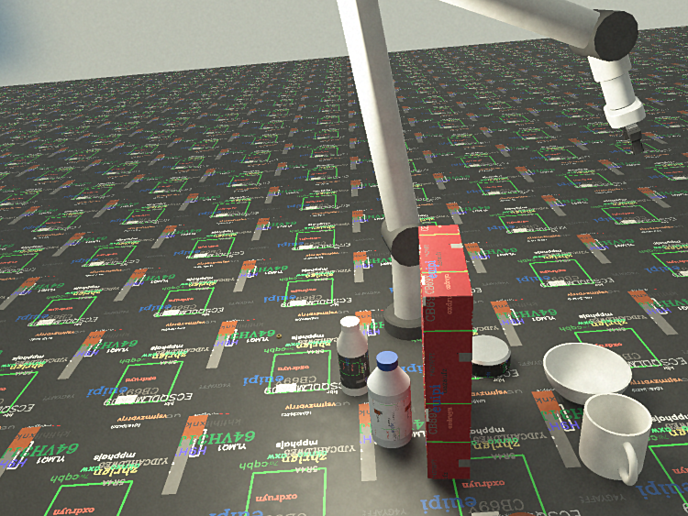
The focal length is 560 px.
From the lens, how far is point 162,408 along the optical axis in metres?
0.947

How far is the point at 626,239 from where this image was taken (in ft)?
4.422

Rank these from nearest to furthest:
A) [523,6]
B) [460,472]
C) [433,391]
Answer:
[433,391], [460,472], [523,6]

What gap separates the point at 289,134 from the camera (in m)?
2.585

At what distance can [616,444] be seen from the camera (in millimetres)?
712

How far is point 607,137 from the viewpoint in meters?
2.116

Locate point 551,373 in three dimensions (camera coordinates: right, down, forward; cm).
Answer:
(33.9, 18.9, 90.5)

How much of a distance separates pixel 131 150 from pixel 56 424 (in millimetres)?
1867

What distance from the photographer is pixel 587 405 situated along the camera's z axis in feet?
2.495

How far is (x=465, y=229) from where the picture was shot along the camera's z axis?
148.0 centimetres

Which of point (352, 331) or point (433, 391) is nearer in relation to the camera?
point (433, 391)

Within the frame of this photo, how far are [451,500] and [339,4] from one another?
716mm

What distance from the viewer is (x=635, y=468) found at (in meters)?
0.682

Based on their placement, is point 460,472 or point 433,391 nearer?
point 433,391

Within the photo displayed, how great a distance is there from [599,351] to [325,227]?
84.9 centimetres

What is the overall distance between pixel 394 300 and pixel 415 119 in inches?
69.01

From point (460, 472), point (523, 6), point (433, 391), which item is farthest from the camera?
point (523, 6)

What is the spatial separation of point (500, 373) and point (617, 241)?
619 millimetres

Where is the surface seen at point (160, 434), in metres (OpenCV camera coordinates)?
(-0.291, 0.282, 0.891)

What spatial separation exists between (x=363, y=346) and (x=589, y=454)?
1.165ft

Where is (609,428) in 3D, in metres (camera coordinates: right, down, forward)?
(0.382, 0.245, 0.797)

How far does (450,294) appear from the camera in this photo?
2.083ft
